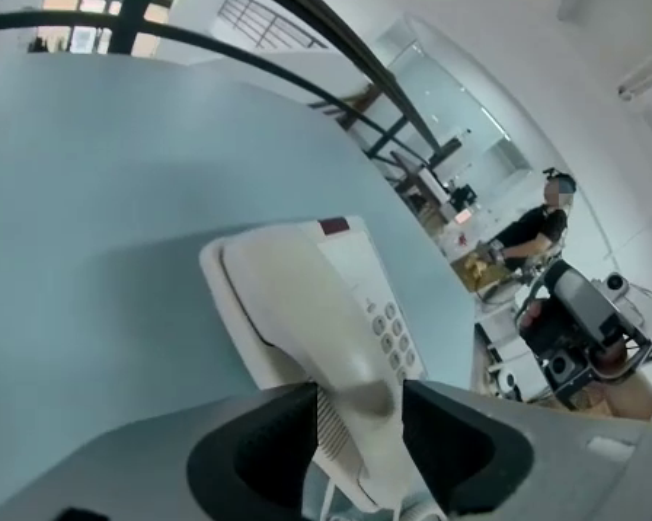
camera-nearest of point (290,168) and point (162,293): point (162,293)
viewer distance to point (268,133) (millimeters): 400
point (203,310) distance to camera (millimeters): 170
measured depth of point (277,156) (millimeters): 368
point (358,284) camera depth (millimeters): 194
